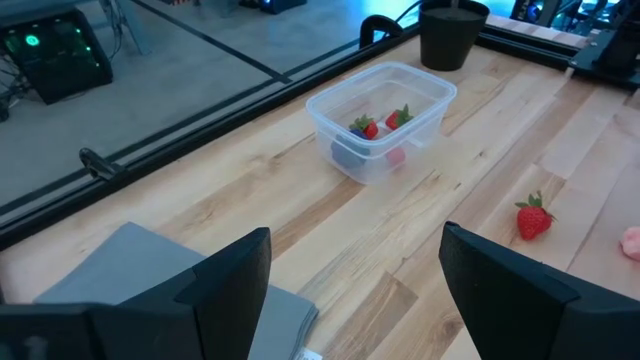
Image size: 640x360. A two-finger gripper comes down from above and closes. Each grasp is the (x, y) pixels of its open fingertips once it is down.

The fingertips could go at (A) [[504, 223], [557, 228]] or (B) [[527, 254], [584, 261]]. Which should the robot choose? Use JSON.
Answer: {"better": "A", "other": "misses"}

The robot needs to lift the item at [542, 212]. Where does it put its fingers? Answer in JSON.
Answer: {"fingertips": [[495, 211], [567, 233]]}

